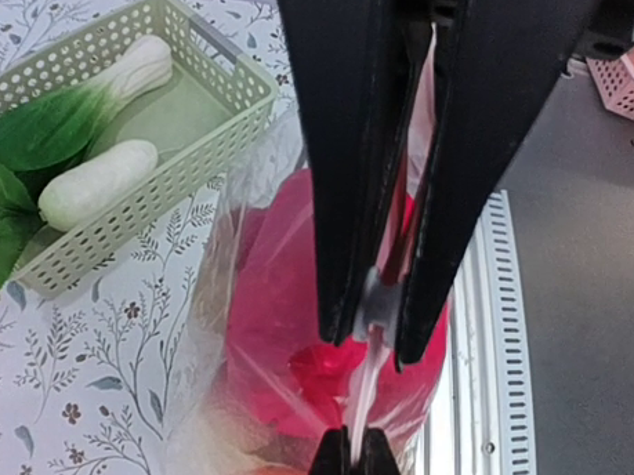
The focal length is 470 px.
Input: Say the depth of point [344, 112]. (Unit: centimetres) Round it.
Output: The depth is 6cm.
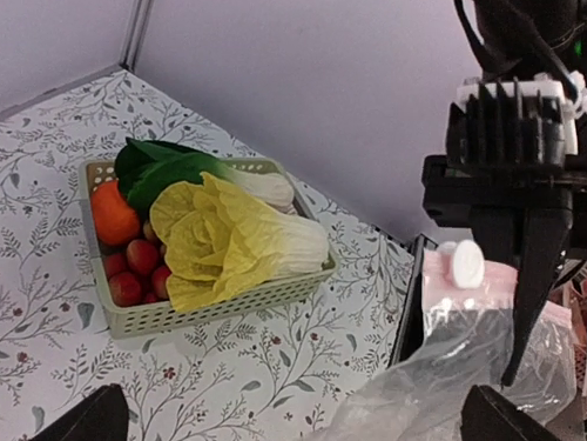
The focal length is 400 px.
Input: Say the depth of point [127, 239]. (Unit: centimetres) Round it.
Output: The depth is 43cm.
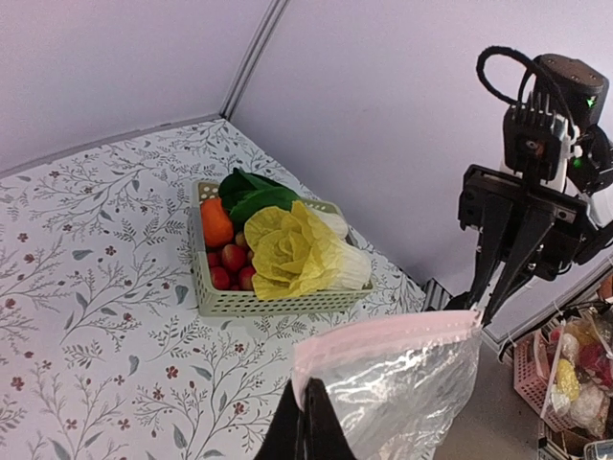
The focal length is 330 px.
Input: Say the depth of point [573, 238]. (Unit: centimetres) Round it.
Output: The depth is 18cm.
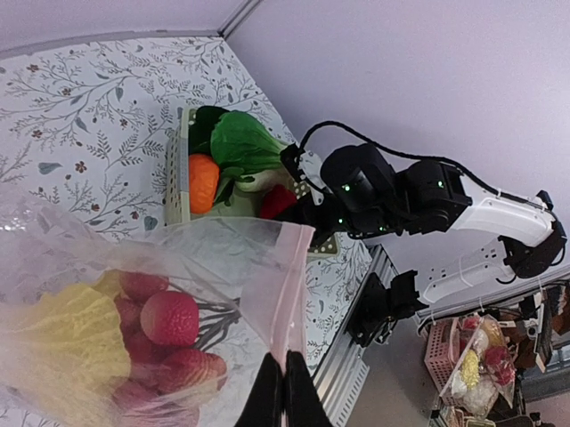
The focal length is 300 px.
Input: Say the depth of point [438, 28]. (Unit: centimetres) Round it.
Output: The depth is 51cm.
